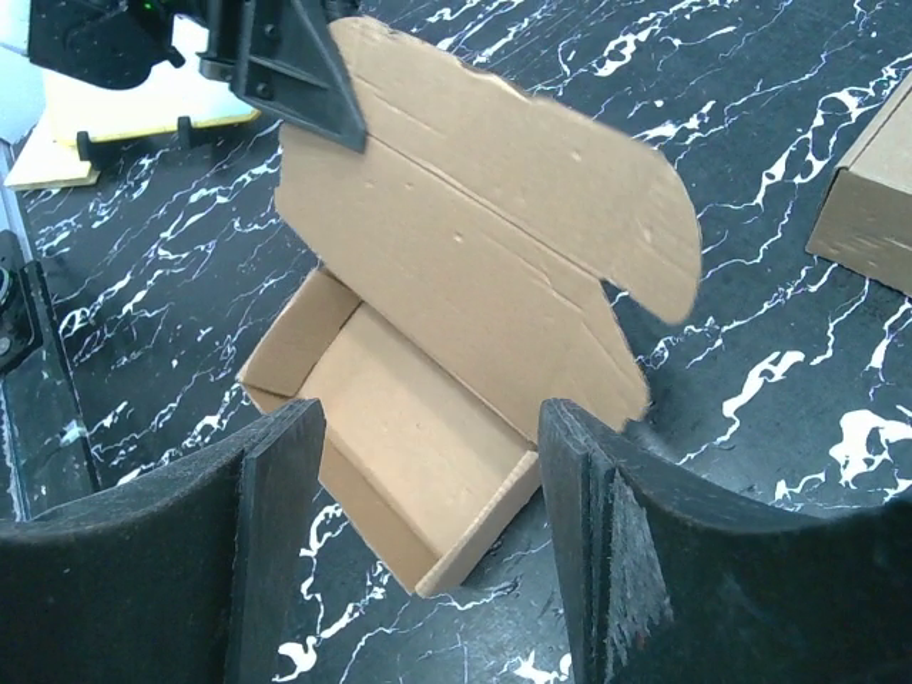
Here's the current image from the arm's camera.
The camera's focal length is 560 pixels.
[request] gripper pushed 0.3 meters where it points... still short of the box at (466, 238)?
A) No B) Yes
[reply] A) No
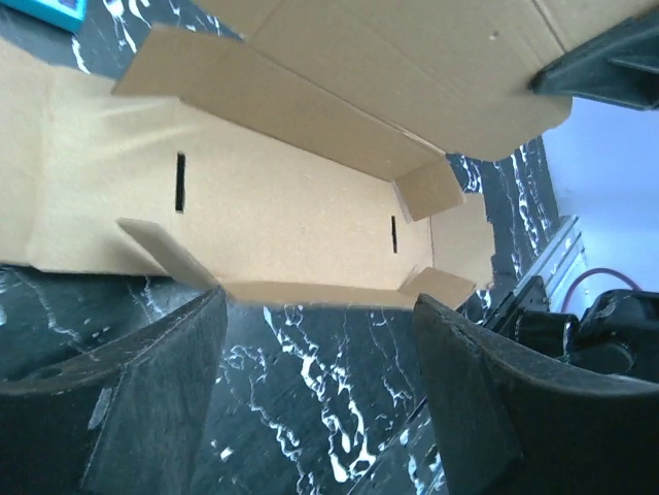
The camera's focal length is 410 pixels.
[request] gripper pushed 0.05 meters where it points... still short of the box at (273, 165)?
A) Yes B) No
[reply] A) Yes
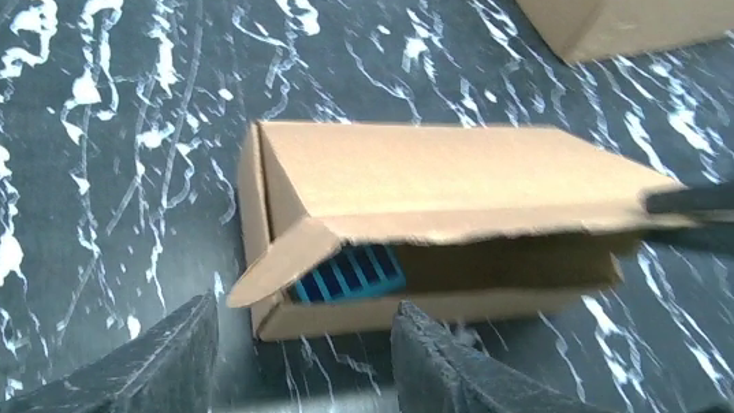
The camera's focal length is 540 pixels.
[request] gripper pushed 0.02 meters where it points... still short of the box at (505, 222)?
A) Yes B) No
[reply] A) Yes
